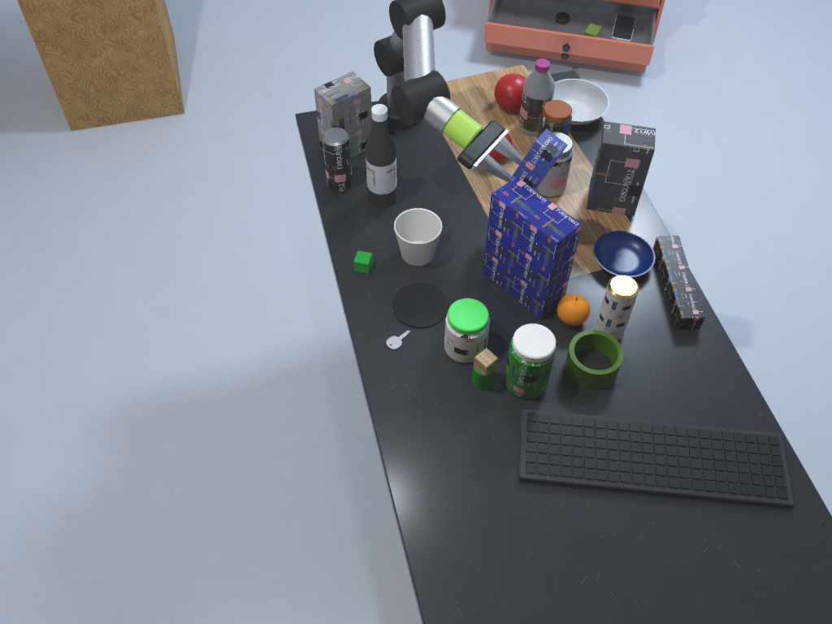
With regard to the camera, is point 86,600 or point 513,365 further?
point 86,600

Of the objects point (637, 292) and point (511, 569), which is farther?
point (637, 292)

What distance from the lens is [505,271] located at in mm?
1569

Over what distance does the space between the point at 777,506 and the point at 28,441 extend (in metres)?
1.746

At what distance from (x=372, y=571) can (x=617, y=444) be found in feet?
2.620

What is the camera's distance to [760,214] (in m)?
2.637

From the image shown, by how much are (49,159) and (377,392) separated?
182.3 centimetres

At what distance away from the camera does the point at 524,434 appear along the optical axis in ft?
4.622

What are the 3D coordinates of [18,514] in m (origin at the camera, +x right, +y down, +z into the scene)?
(-0.951, 0.485, 2.028)

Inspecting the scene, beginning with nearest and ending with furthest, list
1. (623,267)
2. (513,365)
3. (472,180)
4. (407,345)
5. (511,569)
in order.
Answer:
(511,569), (513,365), (407,345), (623,267), (472,180)

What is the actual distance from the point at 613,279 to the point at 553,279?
102mm

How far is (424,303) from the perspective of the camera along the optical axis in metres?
1.583

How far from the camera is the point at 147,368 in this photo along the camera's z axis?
2.279m

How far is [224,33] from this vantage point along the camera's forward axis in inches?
124.79

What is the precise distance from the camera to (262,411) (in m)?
2.203

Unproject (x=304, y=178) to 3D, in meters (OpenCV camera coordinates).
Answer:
(-0.358, -0.428, 2.716)

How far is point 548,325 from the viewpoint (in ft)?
5.119
